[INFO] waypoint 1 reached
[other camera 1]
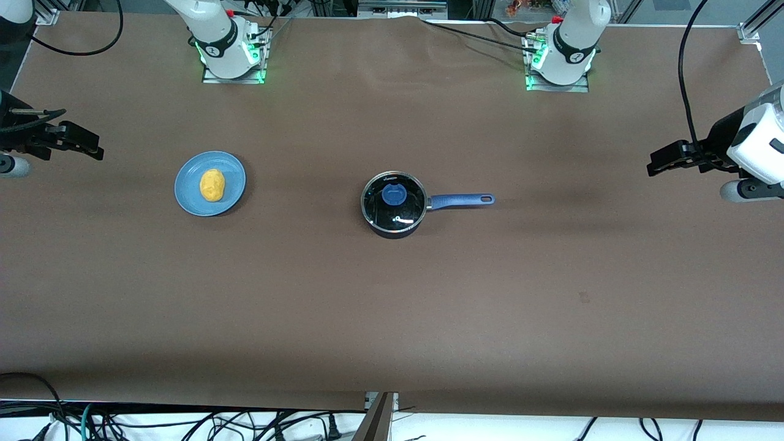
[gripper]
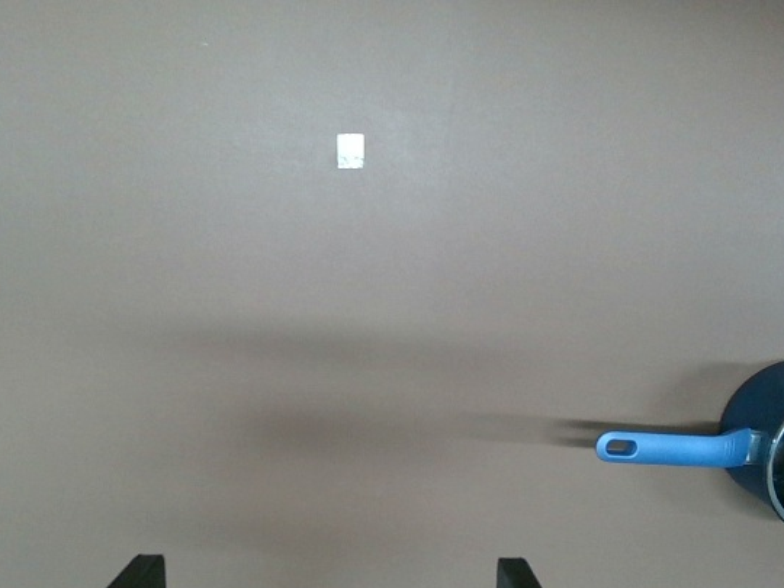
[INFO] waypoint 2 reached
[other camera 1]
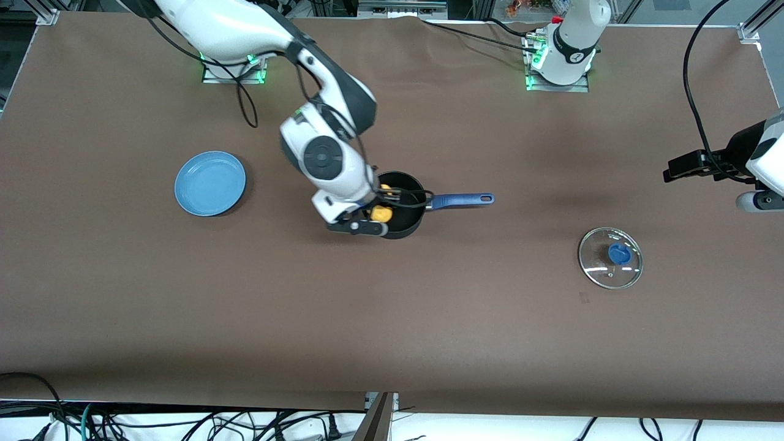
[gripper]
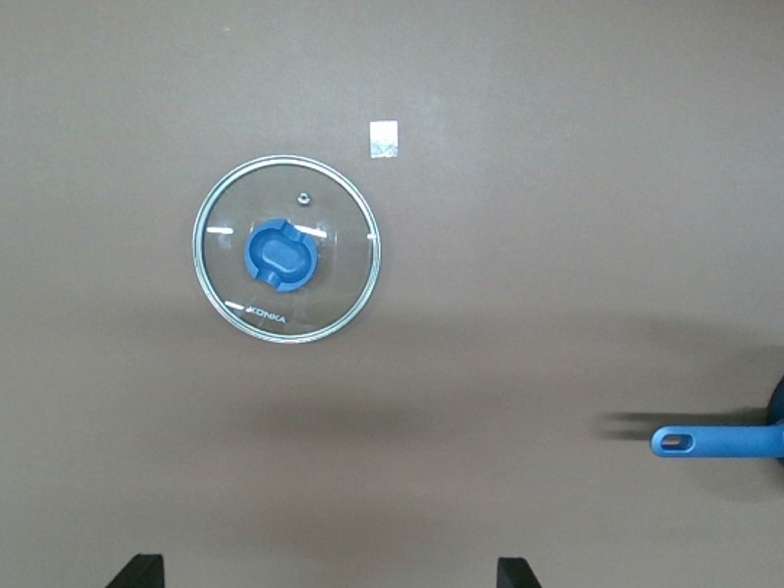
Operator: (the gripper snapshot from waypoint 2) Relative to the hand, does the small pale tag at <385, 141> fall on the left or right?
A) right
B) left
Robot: A
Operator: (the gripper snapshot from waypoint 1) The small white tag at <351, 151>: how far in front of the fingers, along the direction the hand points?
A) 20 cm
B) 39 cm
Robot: B
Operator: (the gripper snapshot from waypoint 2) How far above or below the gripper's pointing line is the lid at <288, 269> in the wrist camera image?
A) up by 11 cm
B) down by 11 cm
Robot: A
